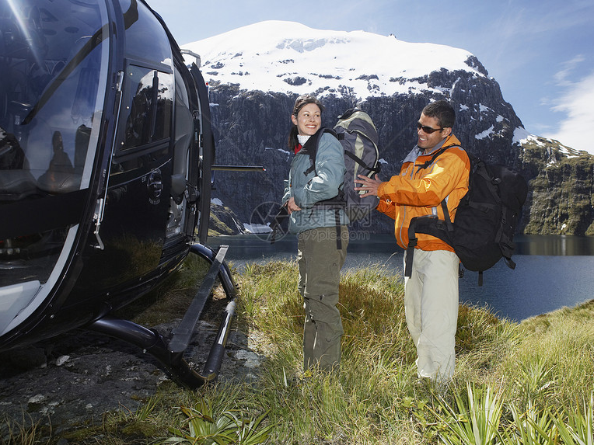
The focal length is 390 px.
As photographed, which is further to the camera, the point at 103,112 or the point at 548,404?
the point at 548,404

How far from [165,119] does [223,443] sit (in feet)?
6.71

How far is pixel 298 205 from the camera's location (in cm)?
284

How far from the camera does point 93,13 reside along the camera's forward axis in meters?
2.15

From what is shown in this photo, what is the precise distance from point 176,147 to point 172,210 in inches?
21.8

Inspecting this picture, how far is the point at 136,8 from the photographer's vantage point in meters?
2.75

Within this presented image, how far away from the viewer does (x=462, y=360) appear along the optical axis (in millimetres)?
3431

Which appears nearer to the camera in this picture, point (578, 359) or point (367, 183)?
point (367, 183)

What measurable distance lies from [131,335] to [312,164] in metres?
1.60

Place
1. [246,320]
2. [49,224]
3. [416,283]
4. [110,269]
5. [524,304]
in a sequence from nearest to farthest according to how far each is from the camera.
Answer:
[49,224] → [110,269] → [416,283] → [246,320] → [524,304]

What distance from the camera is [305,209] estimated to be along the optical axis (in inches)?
112

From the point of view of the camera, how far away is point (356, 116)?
2.92 metres

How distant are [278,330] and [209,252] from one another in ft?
4.25

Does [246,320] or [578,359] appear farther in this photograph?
[246,320]

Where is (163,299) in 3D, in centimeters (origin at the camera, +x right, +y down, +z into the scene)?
(-167, 96, 496)

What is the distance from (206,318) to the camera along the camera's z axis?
4478 mm

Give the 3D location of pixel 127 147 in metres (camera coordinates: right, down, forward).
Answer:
(-0.95, -0.42, 2.22)

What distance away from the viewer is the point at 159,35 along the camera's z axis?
9.92 feet

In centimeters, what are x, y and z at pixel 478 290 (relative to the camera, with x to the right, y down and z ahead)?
(1834, 682, 3879)

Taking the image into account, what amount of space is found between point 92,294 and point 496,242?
2.63m

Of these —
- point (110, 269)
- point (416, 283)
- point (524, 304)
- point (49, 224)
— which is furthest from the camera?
point (524, 304)

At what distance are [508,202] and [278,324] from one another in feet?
8.63

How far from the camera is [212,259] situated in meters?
4.53
